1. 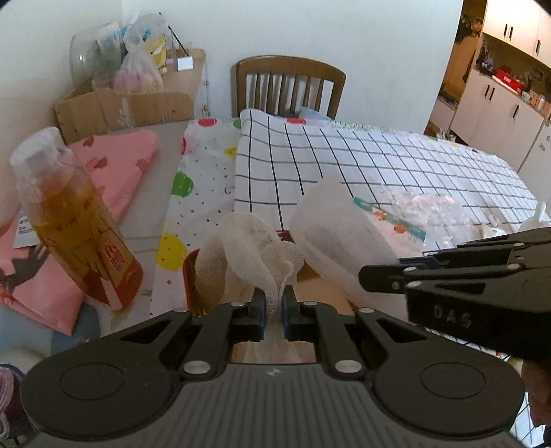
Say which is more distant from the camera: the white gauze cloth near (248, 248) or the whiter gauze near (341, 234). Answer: whiter gauze
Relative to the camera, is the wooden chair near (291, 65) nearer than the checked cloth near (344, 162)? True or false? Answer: False.
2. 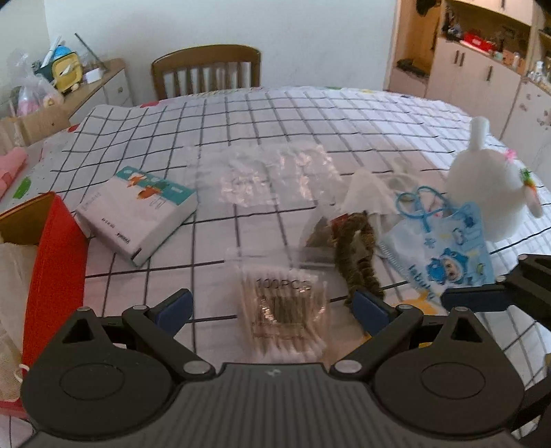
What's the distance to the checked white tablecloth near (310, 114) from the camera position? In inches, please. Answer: 15.0
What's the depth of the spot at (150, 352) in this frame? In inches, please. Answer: 2.6
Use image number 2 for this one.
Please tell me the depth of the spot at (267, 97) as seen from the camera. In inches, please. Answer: 16.9
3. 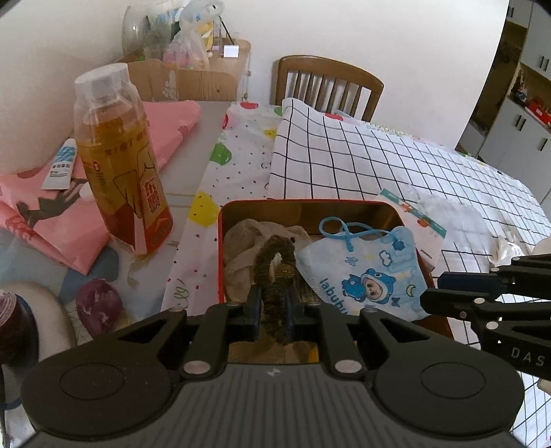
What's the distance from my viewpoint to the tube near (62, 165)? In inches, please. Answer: 11.8
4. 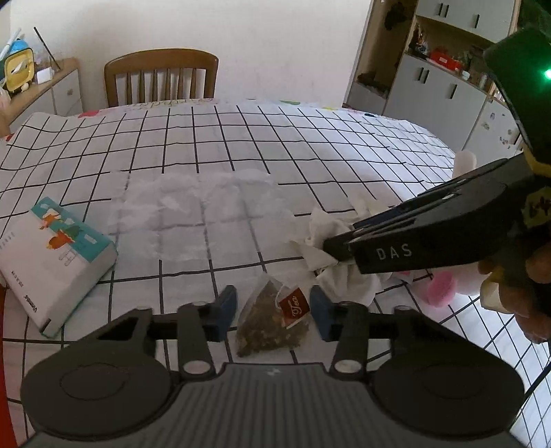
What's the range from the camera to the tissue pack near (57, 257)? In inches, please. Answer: 5.2
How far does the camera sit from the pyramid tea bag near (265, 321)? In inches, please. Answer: 5.8
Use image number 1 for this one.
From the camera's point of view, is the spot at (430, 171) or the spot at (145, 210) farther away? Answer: spot at (430, 171)
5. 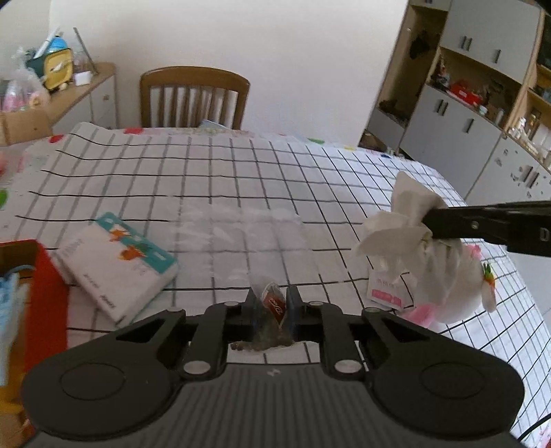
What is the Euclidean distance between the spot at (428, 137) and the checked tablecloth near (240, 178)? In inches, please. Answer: 94.0
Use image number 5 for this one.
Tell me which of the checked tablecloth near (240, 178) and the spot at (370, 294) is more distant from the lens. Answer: checked tablecloth near (240, 178)
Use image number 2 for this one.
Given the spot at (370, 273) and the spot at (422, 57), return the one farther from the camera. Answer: spot at (422, 57)
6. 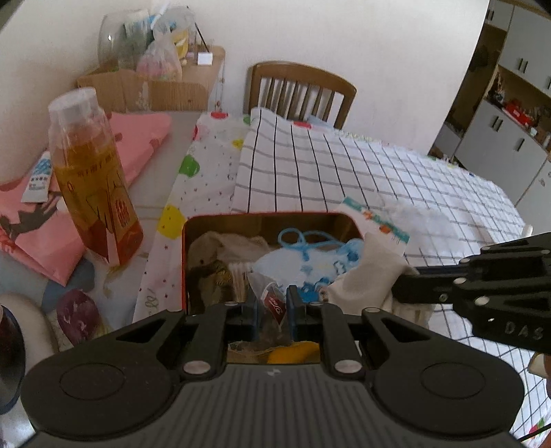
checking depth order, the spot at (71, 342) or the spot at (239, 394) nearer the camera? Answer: spot at (239, 394)
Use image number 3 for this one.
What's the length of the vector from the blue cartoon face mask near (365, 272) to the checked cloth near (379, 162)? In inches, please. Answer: 11.7
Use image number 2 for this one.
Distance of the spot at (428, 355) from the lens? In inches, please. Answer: 2.2
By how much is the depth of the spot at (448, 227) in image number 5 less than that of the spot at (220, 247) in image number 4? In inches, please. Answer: 2.7
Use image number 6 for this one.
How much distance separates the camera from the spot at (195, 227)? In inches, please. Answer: 9.7
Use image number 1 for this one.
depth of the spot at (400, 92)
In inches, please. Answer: 44.1
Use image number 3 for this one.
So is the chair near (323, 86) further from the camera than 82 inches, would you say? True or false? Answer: False.
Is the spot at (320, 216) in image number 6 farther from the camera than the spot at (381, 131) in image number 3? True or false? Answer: False.
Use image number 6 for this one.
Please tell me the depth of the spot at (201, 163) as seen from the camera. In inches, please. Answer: 15.6
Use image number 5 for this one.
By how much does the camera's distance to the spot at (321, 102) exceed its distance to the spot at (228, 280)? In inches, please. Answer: 35.5
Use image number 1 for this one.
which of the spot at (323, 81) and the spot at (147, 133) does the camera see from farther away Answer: spot at (323, 81)
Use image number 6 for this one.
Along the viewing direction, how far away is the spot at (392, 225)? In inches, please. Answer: 13.6
